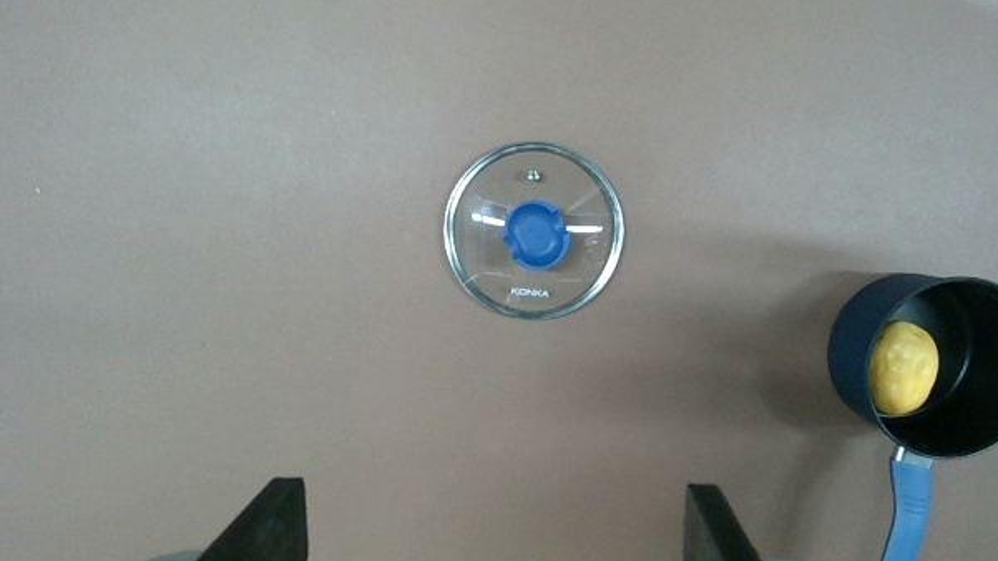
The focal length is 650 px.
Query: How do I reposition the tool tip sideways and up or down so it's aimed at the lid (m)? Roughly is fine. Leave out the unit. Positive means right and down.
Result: [0.01, -0.07]
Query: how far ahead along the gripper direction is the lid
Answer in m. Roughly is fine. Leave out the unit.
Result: 0.41
